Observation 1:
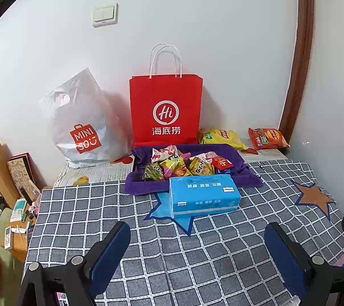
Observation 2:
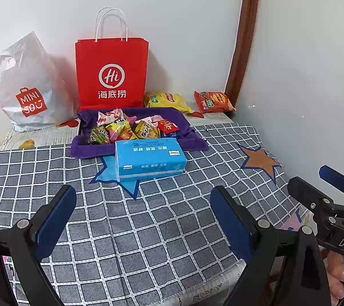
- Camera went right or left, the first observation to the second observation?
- Right.
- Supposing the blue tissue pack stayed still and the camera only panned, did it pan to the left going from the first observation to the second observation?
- No.
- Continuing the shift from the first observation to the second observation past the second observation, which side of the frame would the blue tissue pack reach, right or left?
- Left.
